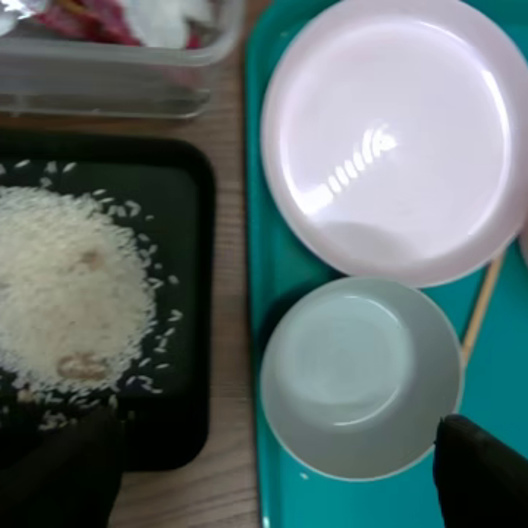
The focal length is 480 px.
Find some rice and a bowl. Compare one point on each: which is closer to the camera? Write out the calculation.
Rice: pixel (56, 299), depth ~ 28.3 cm
Bowl: pixel (363, 360), depth ~ 31.5 cm
Comparison: 28.3 < 31.5
Answer: rice
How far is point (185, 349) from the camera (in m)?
0.30
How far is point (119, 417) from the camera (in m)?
0.30
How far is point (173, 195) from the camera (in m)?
0.30
